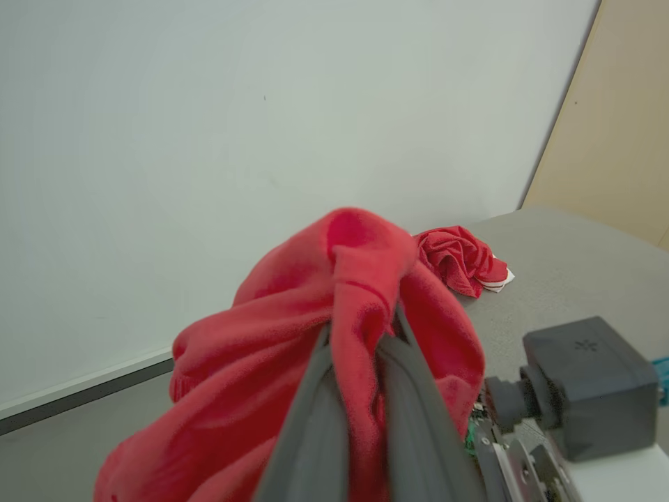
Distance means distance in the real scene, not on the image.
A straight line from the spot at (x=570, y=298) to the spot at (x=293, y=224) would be 24.3 in long.
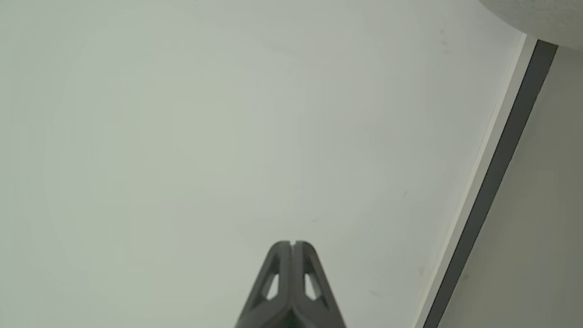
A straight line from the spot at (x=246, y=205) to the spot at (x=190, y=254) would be 7.0 in long.
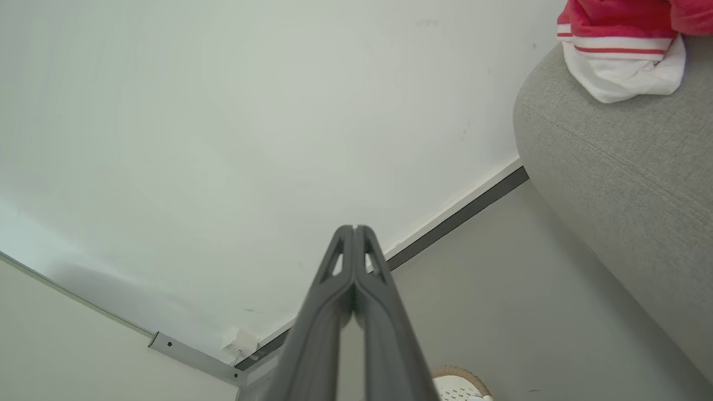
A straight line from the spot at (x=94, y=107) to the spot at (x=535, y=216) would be 38.8 in long.
